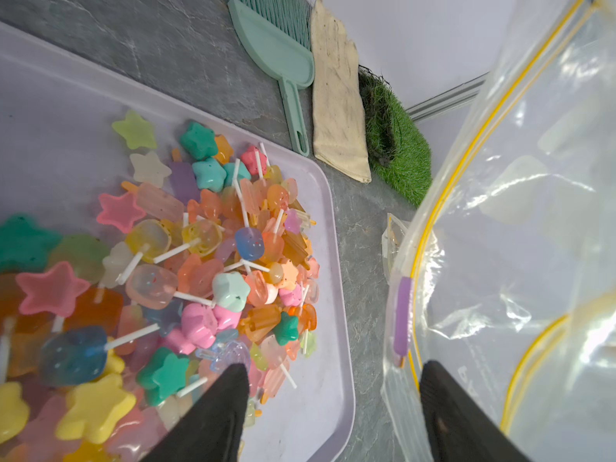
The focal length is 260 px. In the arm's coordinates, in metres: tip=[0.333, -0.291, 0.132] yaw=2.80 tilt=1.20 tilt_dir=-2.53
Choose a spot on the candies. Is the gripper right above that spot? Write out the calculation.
Candies: pixel (203, 258)
Spot straight below the gripper: (194, 367)
Gap right in the image ≈ -0.004 m
Gap up in the image ≈ 0.056 m
Image right, in the arm's axes = (cos(yaw), sin(yaw)) = (cos(2.80), sin(2.80)) = (-0.942, 0.335)
Image up, in the arm's axes = (-sin(yaw), cos(yaw)) = (-0.335, -0.942)
Move = gap right * image right + gap up * image up = -0.004 * (-0.942, 0.335) + 0.056 * (-0.335, -0.942) = (-0.015, -0.054) m
New position = tip + move = (0.333, -0.291) + (-0.015, -0.054) = (0.318, -0.345) m
Length of the move = sqrt((-0.015)^2 + (-0.054)^2) = 0.056 m
Lined up (within 0.02 m)? 0.056 >= 0.02, so no
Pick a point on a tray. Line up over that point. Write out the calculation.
Tray: pixel (33, 100)
Spot straight below the gripper: (194, 367)
Gap right in the image ≈ -0.092 m
Gap up in the image ≈ 0.109 m
Image right, in the arm's axes = (cos(yaw), sin(yaw)) = (cos(2.80), sin(2.80)) = (-0.942, 0.335)
Image up, in the arm's axes = (-sin(yaw), cos(yaw)) = (-0.335, -0.942)
Move = gap right * image right + gap up * image up = -0.092 * (-0.942, 0.335) + 0.109 * (-0.335, -0.942) = (0.050, -0.133) m
New position = tip + move = (0.333, -0.291) + (0.050, -0.133) = (0.383, -0.424) m
Length of the move = sqrt(0.050^2 + (-0.133)^2) = 0.142 m
Already lined up (within 0.02 m)? 0.142 >= 0.02, so no
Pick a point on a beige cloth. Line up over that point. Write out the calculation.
Beige cloth: pixel (336, 93)
Spot straight below the gripper: (194, 367)
Gap right in the image ≈ 0.145 m
Gap up in the image ≈ 0.322 m
Image right, in the arm's axes = (cos(yaw), sin(yaw)) = (cos(2.80), sin(2.80)) = (-0.942, 0.335)
Image up, in the arm's axes = (-sin(yaw), cos(yaw)) = (-0.335, -0.942)
Move = gap right * image right + gap up * image up = 0.145 * (-0.942, 0.335) + 0.322 * (-0.335, -0.942) = (-0.244, -0.255) m
New position = tip + move = (0.333, -0.291) + (-0.244, -0.255) = (0.089, -0.546) m
Length of the move = sqrt((-0.244)^2 + (-0.255)^2) = 0.353 m
Already lined up (within 0.02 m)? 0.353 >= 0.02, so no
